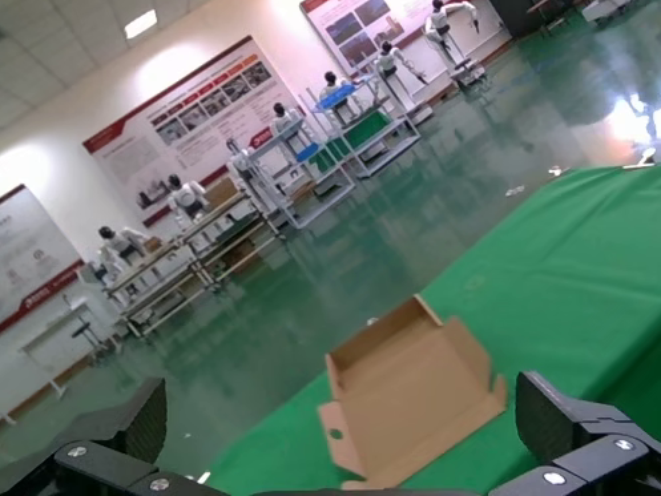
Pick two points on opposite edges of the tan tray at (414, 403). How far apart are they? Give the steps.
Physical span ≈ 29.7 cm
Edges: (327, 443), (477, 339)
Span in the image = √((477 − 327)² + (443 − 339)²) = 183 px
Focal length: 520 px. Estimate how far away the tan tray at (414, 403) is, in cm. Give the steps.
Distance = focal length × physical span ÷ span in the image = 520 × 29.7 ÷ 183 = 84.4 cm
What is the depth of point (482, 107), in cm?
695.6
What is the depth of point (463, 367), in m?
0.858
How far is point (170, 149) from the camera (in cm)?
826.7
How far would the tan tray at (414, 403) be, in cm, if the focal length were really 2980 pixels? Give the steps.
Distance = focal length × physical span ÷ span in the image = 2980 × 29.7 ÷ 183 = 483.6 cm
